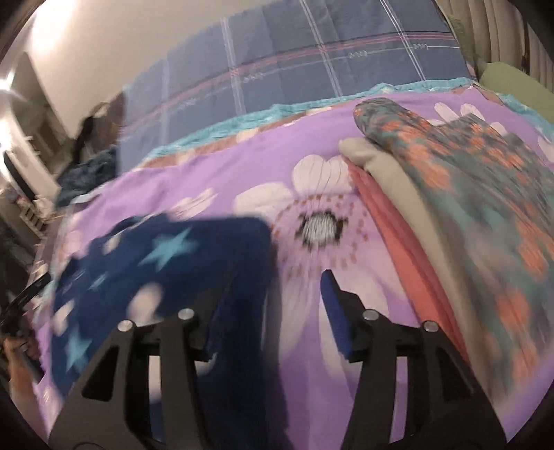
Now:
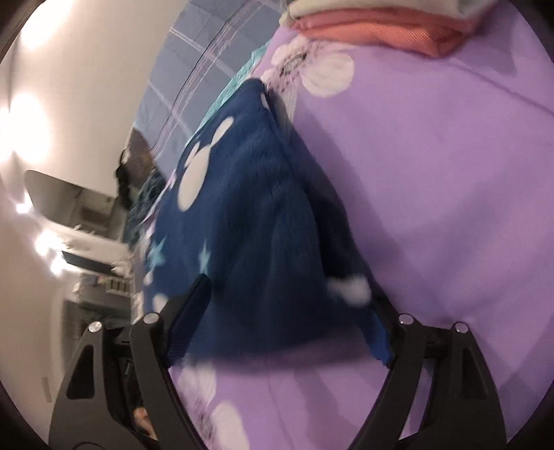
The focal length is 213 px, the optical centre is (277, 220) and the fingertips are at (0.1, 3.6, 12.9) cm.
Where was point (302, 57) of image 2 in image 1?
[336, 228]
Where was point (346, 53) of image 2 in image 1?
[390, 300]
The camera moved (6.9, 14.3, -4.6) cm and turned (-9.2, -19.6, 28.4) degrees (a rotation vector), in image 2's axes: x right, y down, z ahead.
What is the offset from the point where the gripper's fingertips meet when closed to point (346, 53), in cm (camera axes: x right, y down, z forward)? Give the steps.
Match in image 1: (390, 300)
Lens distortion: significant, but it mostly cancels in the depth
Without the rotation = (390, 300) rotated by (9.2, 19.6, -28.4) degrees = (528, 182)
Parallax in x = 528 - 346 = 182 px
Pixels from centre = 528 - 277 = 251 px
Depth = (focal length · move right - pixels from centre · move ahead) / parallax = (213 · 6.9 - 251 · (-4.6)) / 182 = (1469.7 - (-1154.6)) / 182 = 2624.3 / 182 = 14.4 cm
Right of the camera ≈ 6.4 cm
Down from the camera ≈ -15.6 cm
From the fingertips = (right, down, depth) - fingertips = (6.4, -15.6, 14.4) - (0.1, 3.6, 12.9) = (6.3, -19.2, 1.5) cm
Would the fingertips close on that exact spot? no
